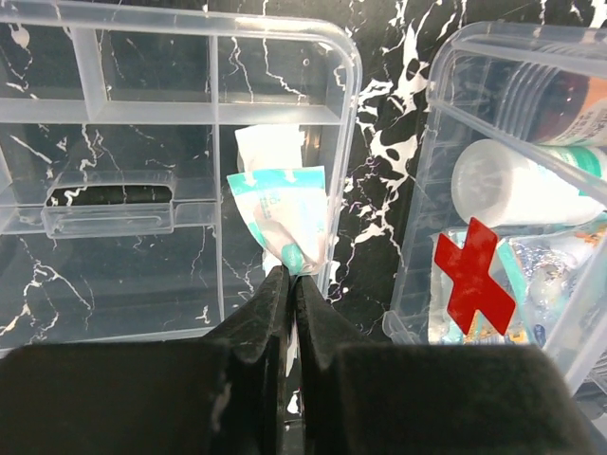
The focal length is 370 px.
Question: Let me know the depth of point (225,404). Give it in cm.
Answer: 4.0 cm

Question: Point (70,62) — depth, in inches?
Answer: 5.7 in

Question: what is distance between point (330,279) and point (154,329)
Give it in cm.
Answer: 11.3 cm

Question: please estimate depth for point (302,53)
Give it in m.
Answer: 0.162 m

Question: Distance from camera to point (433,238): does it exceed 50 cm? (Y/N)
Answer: N

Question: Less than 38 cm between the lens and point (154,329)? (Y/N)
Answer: Y

